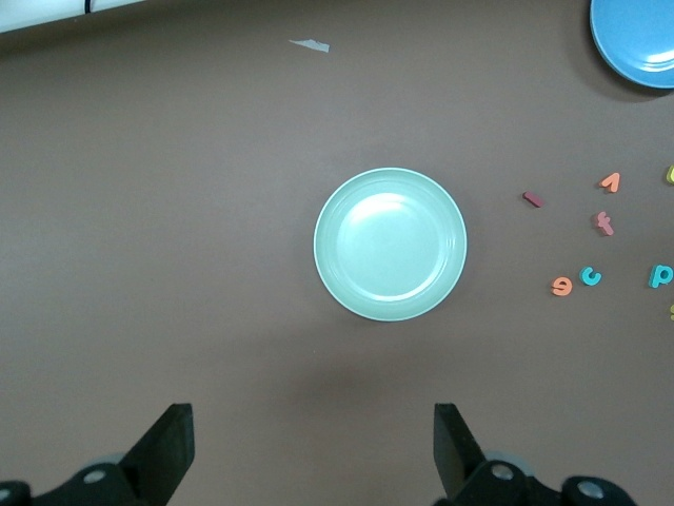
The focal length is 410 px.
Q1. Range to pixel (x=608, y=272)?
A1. 0.549 m.

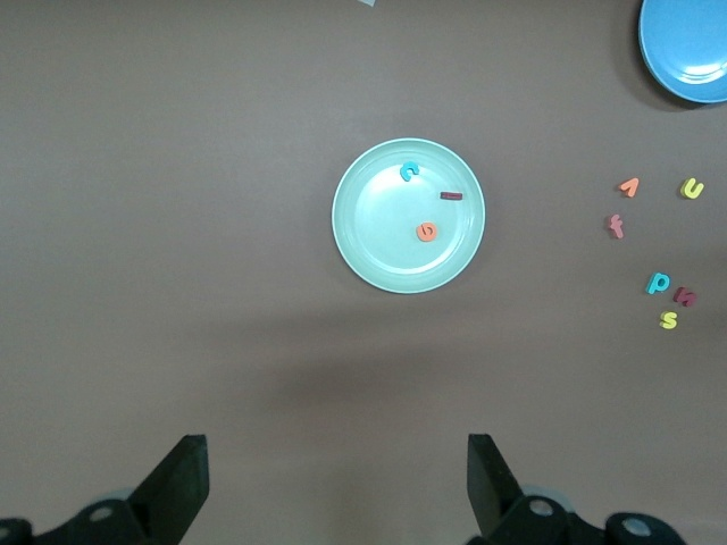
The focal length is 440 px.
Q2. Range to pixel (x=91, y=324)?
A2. 0.584 m.

